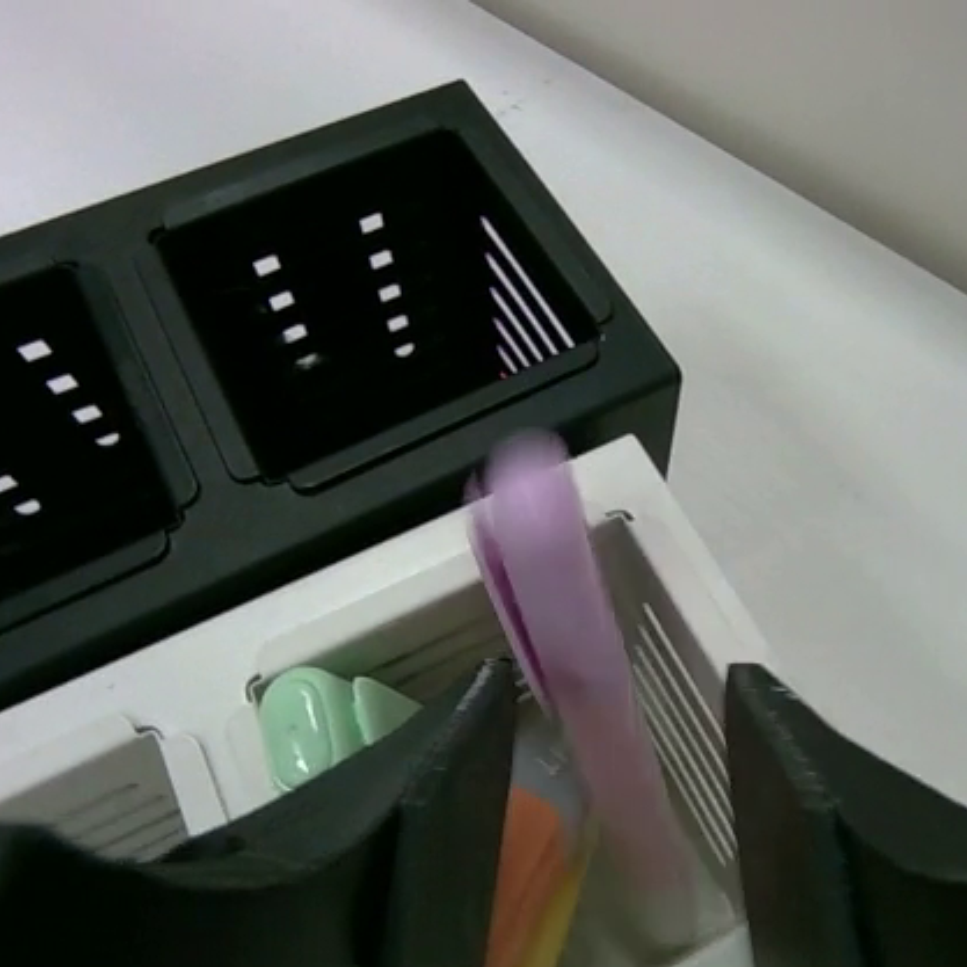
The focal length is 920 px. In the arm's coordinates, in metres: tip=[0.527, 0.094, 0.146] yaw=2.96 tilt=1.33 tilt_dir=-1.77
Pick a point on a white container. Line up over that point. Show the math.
White container: pixel (137, 754)
Where the gripper would land: (612, 699)
Error right in the picture ≈ -0.082 m
Error up in the picture ≈ -0.009 m
Picture right, in the arm's axes = (cos(yaw), sin(yaw)) = (cos(2.96), sin(2.96)) = (-0.984, 0.181)
Picture up, in the arm's axes = (-sin(yaw), cos(yaw)) = (-0.181, -0.984)
Move = error right × picture right + error up × picture up = -0.082 × (-0.984, 0.181) + (-0.009) × (-0.181, -0.984) = (0.082, -0.006) m
Goal = tip + move = (0.527, 0.094) + (0.082, -0.006) = (0.609, 0.088) m
Distance to move = √(0.082² + (-0.006)²) = 0.082 m
Lined up before the move (within 0.02 m)? 0.082 ≥ 0.02, so no
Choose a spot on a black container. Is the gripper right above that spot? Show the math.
Black container: pixel (172, 395)
Where the gripper would land: (612, 699)
Error right in the picture ≈ -0.090 m
Error up in the picture ≈ 0.063 m
Picture right, in the arm's axes = (cos(yaw), sin(yaw)) = (cos(2.96), sin(2.96)) = (-0.984, 0.181)
Picture up, in the arm's axes = (-sin(yaw), cos(yaw)) = (-0.181, -0.984)
Move = error right × picture right + error up × picture up = -0.090 × (-0.984, 0.181) + 0.063 × (-0.181, -0.984) = (0.077, -0.078) m
Goal = tip + move = (0.527, 0.094) + (0.077, -0.078) = (0.604, 0.016) m
Distance to move = √(0.077² + (-0.078)²) = 0.110 m
Lined up (within 0.02 m)? 0.110 ≥ 0.02, so no
